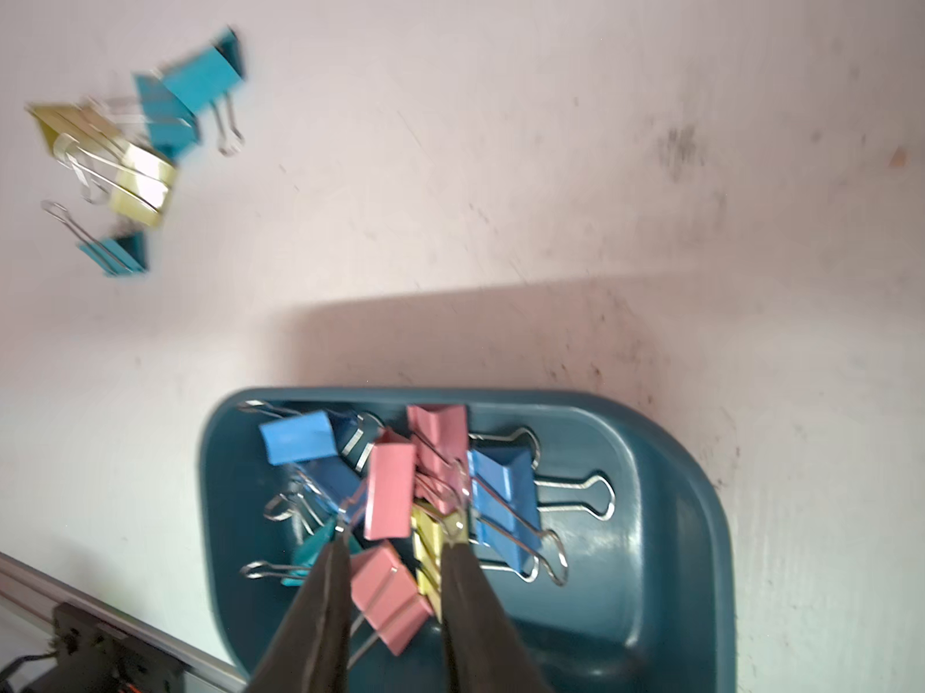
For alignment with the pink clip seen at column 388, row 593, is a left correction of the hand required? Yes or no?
yes
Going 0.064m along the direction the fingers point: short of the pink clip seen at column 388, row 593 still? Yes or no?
yes
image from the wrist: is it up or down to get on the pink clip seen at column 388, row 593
down
